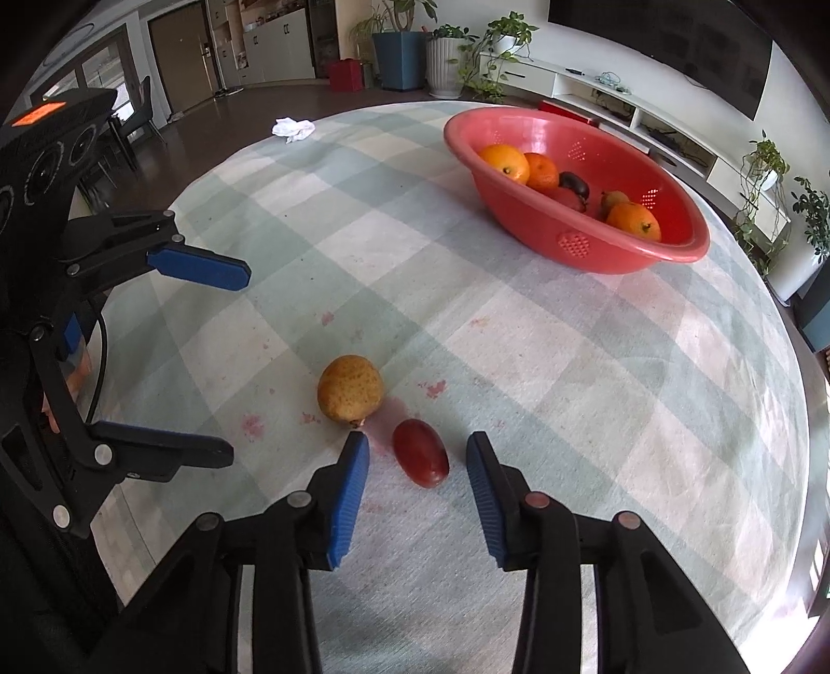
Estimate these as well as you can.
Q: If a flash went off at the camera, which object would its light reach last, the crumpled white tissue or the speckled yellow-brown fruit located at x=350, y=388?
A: the crumpled white tissue
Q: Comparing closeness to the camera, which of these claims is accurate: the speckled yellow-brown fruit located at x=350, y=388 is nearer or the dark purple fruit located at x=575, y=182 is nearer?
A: the speckled yellow-brown fruit is nearer
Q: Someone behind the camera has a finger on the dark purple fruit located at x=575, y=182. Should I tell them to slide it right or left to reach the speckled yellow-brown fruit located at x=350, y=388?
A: left
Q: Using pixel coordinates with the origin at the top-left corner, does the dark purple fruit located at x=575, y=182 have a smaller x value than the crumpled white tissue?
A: no
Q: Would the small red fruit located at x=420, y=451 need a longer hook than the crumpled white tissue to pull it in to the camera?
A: no
